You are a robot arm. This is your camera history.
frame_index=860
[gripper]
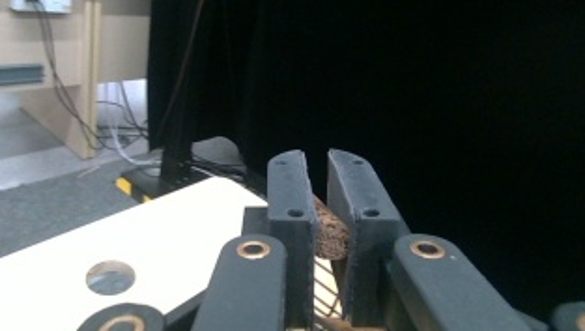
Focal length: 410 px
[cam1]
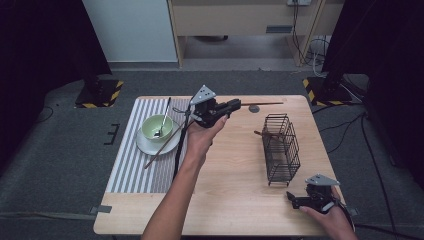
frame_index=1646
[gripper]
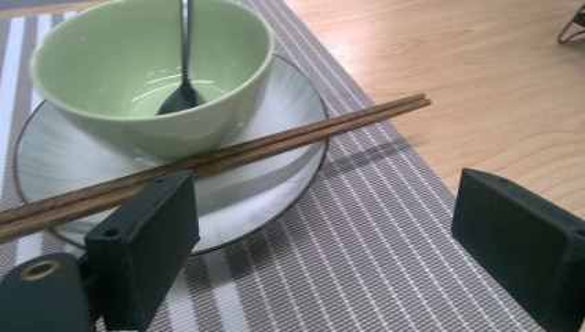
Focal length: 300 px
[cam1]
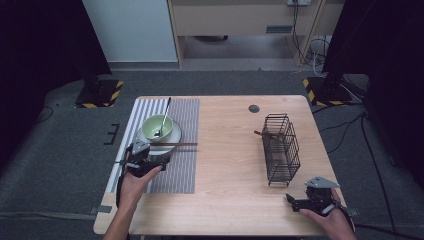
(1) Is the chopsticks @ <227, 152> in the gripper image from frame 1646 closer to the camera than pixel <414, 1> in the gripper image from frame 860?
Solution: Yes.
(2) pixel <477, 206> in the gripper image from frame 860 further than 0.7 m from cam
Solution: Yes.
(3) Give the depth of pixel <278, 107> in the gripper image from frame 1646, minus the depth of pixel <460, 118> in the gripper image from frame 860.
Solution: -0.850 m.
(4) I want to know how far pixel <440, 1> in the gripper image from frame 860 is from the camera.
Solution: 1.048 m.
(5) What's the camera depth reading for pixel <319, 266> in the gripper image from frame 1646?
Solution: 0.166 m.
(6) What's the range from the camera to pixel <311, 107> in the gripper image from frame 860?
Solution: 1.370 m.
